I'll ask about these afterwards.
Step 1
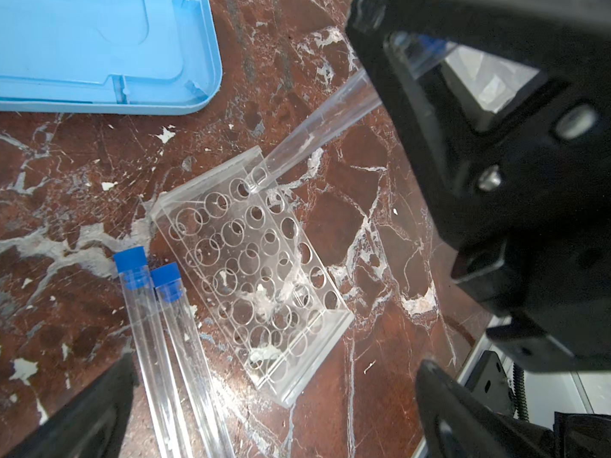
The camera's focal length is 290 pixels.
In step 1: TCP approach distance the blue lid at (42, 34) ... 13.2 cm
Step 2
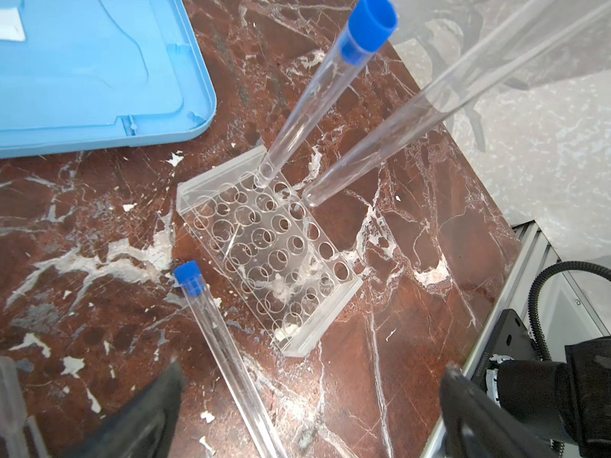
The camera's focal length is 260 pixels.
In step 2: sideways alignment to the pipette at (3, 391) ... 15.1 cm to the left
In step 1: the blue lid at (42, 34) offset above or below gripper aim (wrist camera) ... 10.0 cm up
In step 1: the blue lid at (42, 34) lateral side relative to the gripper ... Left
